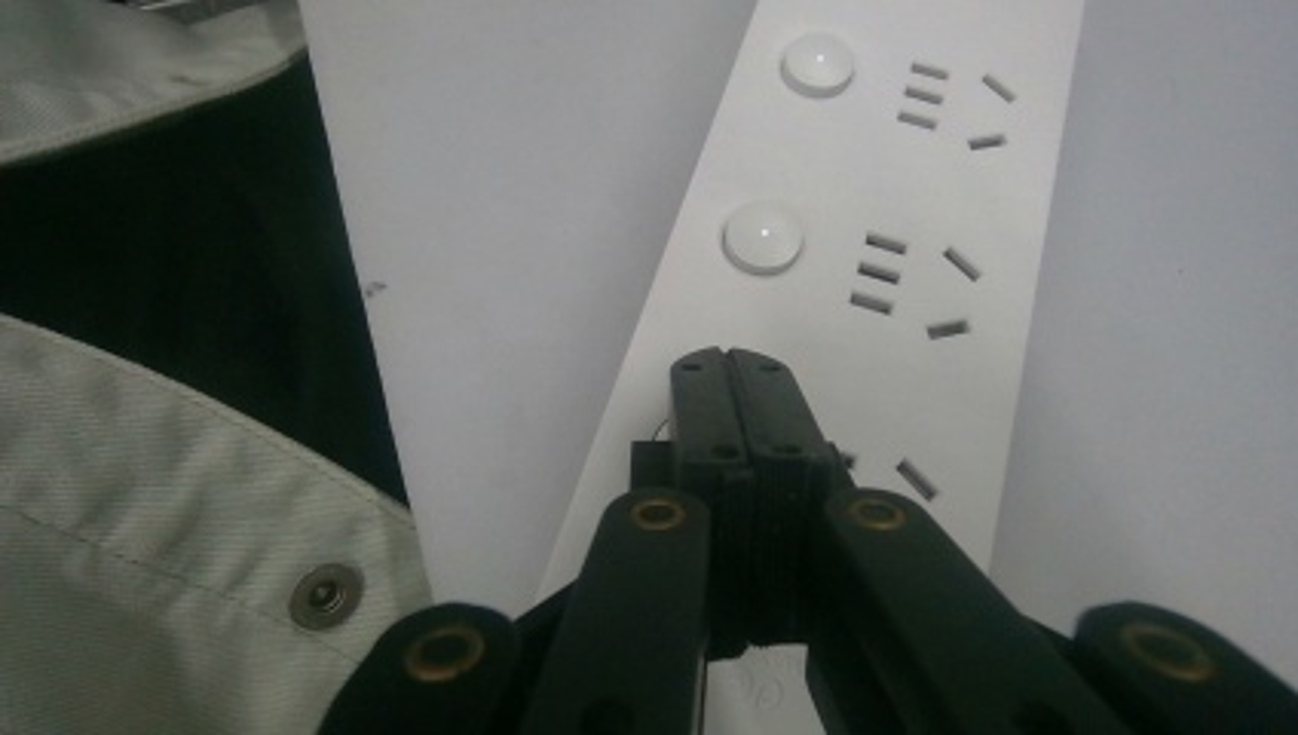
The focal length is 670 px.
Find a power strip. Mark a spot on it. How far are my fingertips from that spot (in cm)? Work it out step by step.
Where the fingertips would meet: at (700, 406), depth ~ 11.2 cm
Power strip: at (852, 252), depth ~ 12.3 cm
Ahead = object depth - fingertip depth = 12.3 - 11.2 = 1.1 cm
Right of the fingertips ~ 2.9 cm
Down from the fingertips ~ -2.8 cm
Total distance = sqrt(ahead**2 + right**2 + down**2) = sqrt(1.1**2 + 2.9**2 + (-2.8)**2) = 4.2 cm
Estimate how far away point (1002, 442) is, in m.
0.111
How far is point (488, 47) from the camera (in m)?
0.176
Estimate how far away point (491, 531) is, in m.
0.136
